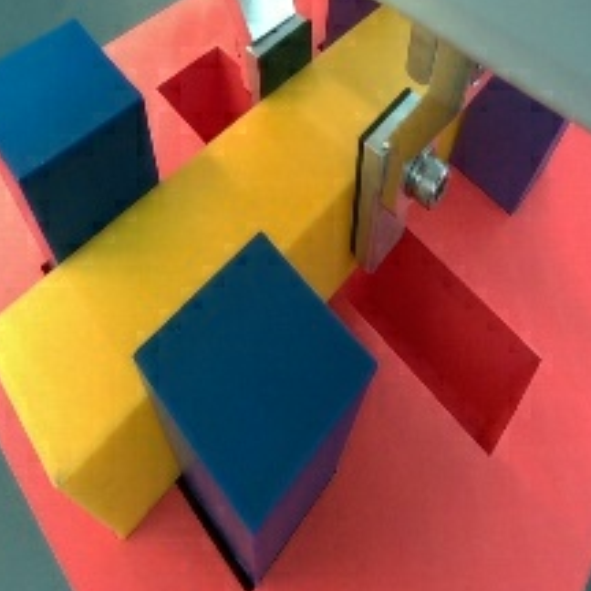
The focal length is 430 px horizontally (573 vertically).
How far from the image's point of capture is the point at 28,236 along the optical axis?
5.78 inches

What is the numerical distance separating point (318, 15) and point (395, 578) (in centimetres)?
18.5

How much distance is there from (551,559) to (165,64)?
0.195 metres

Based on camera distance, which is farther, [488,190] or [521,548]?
[488,190]

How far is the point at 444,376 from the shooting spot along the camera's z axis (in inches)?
7.04

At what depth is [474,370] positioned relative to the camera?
6.48 inches

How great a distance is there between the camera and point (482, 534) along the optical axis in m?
0.116

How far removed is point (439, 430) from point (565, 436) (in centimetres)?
3.9

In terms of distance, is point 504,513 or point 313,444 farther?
point 504,513

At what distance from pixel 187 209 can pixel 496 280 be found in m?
0.108

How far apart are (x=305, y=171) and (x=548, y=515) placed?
100 millimetres

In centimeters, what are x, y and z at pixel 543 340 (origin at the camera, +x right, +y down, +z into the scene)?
(8.3, 1.1, 14.1)

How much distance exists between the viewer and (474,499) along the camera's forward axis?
0.393 ft

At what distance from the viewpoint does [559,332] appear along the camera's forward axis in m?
0.143

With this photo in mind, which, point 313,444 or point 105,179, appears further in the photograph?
point 105,179

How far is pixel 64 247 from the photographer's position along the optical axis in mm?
102

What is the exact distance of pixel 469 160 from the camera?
16.5 cm

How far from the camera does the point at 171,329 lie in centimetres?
7.6

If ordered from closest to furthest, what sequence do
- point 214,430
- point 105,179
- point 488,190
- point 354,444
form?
point 214,430 → point 105,179 → point 354,444 → point 488,190

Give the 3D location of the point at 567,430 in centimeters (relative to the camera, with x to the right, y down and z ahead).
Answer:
(8.4, 3.1, 12.9)

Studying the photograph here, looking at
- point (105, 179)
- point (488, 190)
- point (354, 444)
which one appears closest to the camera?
point (105, 179)

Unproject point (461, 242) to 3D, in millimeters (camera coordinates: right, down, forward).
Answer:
(61, -15, 156)

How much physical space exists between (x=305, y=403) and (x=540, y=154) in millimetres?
121
